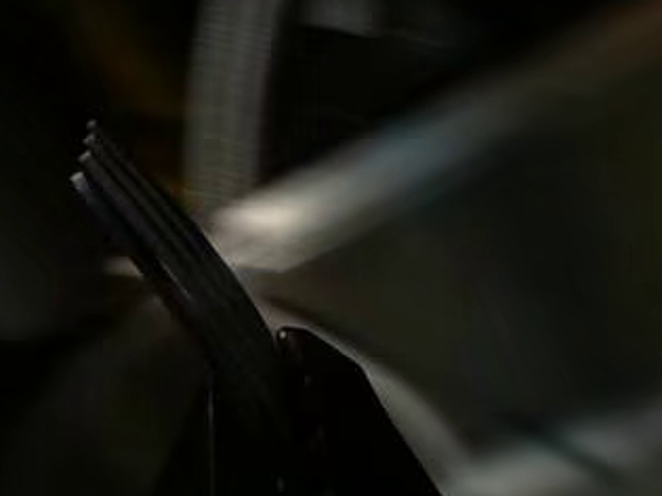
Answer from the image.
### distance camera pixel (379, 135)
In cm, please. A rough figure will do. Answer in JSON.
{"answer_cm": 41}

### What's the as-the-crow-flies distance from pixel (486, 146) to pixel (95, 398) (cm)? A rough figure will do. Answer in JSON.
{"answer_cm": 23}

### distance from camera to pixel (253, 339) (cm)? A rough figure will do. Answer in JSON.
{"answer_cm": 9}

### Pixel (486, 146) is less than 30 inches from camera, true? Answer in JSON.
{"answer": true}

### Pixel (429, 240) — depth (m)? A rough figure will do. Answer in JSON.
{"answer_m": 0.41}

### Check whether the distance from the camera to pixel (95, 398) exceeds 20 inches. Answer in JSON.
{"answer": false}

